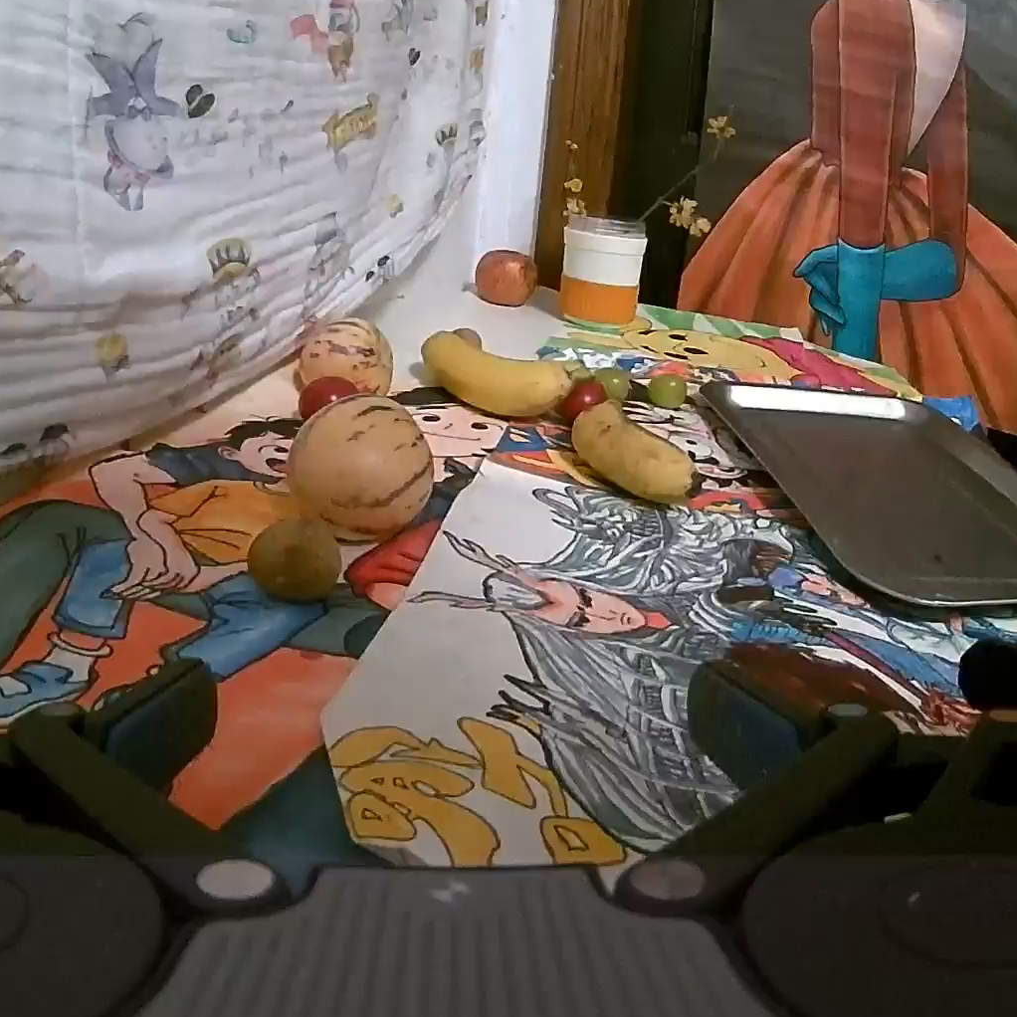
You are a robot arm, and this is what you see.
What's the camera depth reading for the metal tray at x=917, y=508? 35.2 cm
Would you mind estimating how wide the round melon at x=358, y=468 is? 4.9 cm
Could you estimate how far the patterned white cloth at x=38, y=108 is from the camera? 18.5 cm
